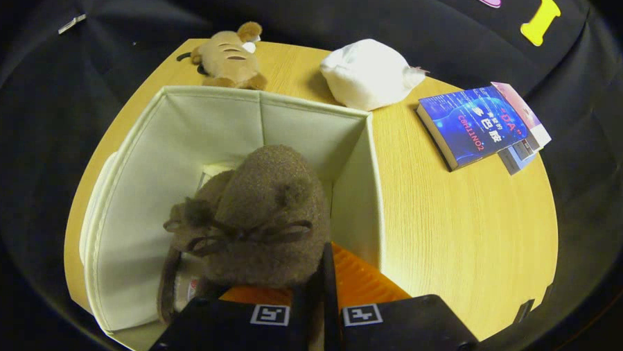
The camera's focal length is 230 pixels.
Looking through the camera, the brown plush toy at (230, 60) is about 344 mm away.
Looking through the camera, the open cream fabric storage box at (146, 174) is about 176 mm away.
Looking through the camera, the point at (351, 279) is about 103 mm away.
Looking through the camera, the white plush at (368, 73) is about 314 mm away.
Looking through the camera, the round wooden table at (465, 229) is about 328 mm away.
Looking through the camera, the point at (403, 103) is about 444 mm away.
